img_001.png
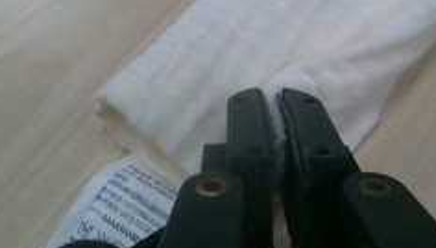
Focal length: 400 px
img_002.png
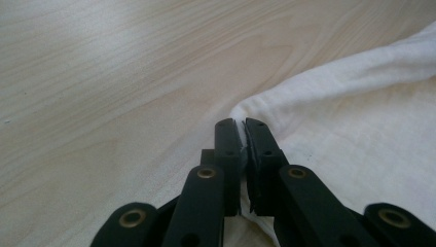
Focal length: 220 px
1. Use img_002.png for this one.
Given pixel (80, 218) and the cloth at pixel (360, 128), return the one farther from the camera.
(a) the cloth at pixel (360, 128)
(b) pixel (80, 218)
(a) the cloth at pixel (360, 128)
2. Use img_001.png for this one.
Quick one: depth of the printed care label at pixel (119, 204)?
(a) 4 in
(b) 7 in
(a) 4 in
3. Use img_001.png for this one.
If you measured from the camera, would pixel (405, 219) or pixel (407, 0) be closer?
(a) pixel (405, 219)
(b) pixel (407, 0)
(a) pixel (405, 219)
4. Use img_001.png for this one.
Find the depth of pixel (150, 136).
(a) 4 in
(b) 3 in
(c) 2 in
(a) 4 in
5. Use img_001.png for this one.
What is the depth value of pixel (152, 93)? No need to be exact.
4 in
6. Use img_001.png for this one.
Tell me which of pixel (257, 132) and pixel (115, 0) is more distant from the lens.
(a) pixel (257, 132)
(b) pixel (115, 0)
(b) pixel (115, 0)
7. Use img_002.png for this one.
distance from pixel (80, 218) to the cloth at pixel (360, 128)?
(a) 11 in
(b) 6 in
(b) 6 in
